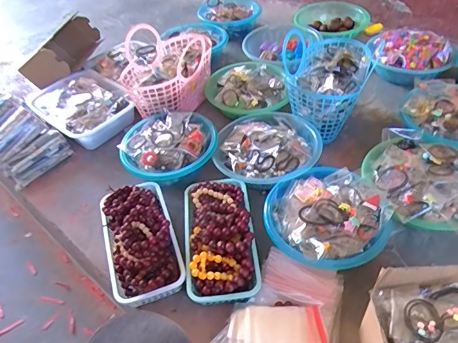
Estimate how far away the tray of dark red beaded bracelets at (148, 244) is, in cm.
74.4
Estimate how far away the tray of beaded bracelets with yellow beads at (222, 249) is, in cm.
72.7
